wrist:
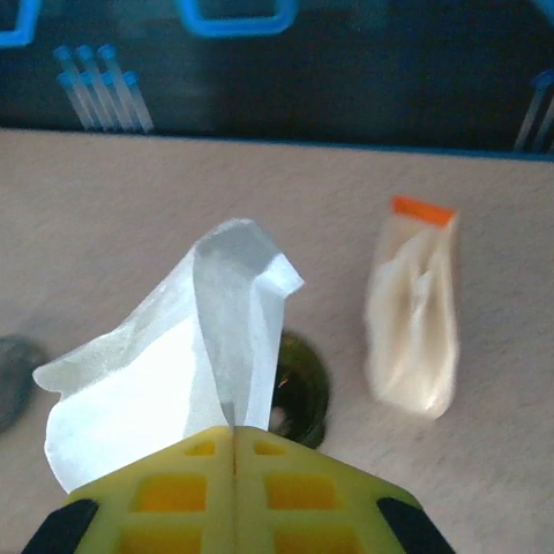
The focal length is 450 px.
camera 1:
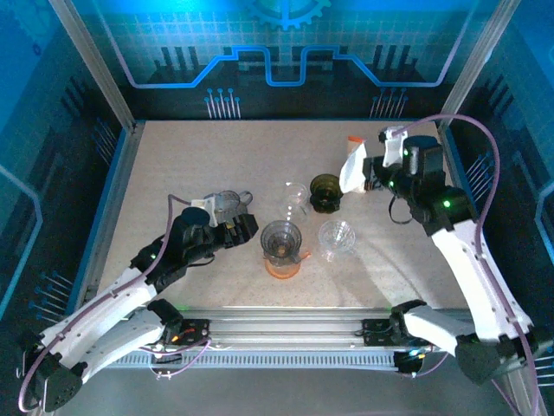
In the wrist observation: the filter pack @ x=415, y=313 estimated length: 7.1 inches
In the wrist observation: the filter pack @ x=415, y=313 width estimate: 2.6 inches
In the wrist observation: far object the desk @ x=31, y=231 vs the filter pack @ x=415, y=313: The desk
